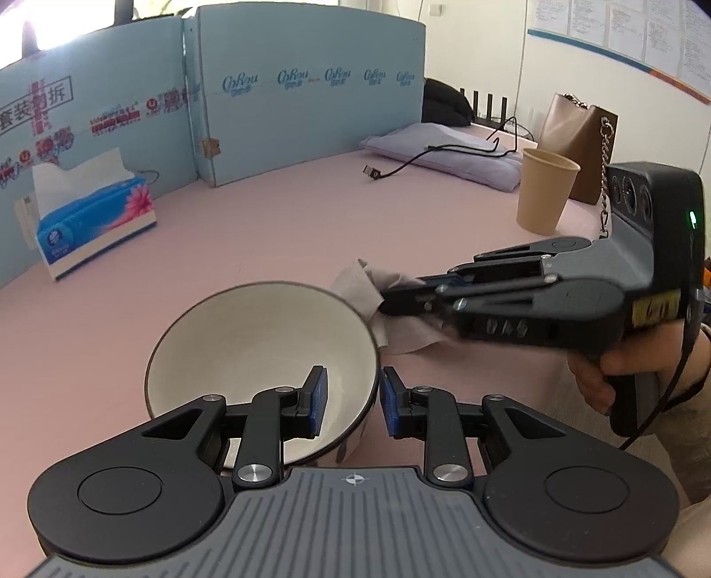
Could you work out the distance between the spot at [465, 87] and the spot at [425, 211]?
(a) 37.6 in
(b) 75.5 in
b

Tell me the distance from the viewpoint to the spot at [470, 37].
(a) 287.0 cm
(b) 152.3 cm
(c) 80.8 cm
b

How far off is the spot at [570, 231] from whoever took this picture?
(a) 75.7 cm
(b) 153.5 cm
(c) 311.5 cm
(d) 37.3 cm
d

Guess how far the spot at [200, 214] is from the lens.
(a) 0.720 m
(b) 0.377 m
b

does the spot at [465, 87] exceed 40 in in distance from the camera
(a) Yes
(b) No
a

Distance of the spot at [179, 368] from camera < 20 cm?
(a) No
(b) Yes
b

